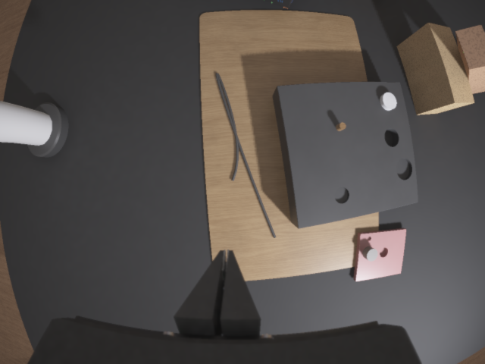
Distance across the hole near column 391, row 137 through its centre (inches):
1.0 in
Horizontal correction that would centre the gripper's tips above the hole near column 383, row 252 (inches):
9.8 in
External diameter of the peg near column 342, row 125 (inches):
0.3 in
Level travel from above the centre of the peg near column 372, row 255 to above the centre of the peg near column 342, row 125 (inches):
7.5 in
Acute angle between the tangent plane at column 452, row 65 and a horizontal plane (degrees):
0°
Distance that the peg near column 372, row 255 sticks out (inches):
0.6 in
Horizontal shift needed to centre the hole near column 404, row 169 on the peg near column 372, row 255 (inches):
5.2 in
